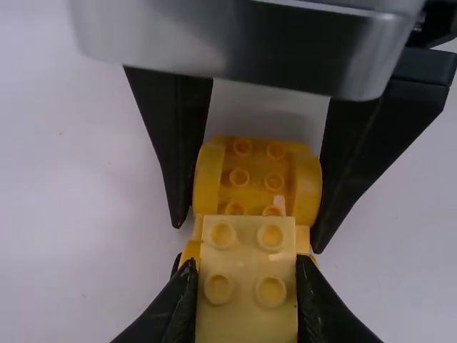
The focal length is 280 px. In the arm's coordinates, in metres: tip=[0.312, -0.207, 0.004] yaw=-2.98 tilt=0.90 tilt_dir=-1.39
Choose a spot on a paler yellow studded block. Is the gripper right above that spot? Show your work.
Paler yellow studded block: pixel (246, 300)
Where the gripper would land: (236, 275)
Offset right in the image: about 0.004 m
Offset up in the image: about -0.009 m
Image right, in the arm's axes = (cos(yaw), sin(yaw)) = (cos(-2.98), sin(-2.98)) = (-0.987, -0.161)
Image up, in the arm's axes = (-sin(yaw), cos(yaw)) = (0.161, -0.987)
Move = offset right * image right + offset up * image up = 0.004 * (-0.987, -0.161) + (-0.009) * (0.161, -0.987) = (-0.005, 0.008) m
New position = tip + move = (0.312, -0.207) + (-0.005, 0.008) = (0.307, -0.199) m
Length of the move = sqrt((-0.005)^2 + 0.008^2) = 0.009 m
Lined up (within 0.02 m)? 0.009 < 0.02, so yes
